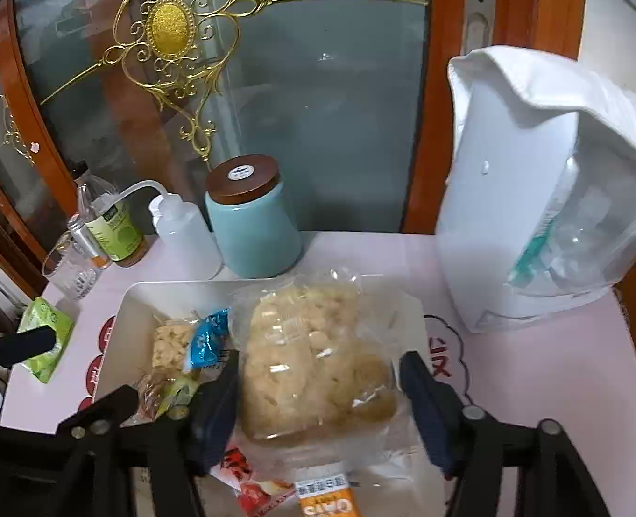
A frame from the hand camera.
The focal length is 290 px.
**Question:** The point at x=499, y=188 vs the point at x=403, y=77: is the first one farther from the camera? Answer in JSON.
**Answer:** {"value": false}

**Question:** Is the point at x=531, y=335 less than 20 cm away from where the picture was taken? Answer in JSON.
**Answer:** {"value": false}

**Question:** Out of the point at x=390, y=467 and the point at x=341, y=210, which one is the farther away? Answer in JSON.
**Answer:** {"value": "point at x=341, y=210"}

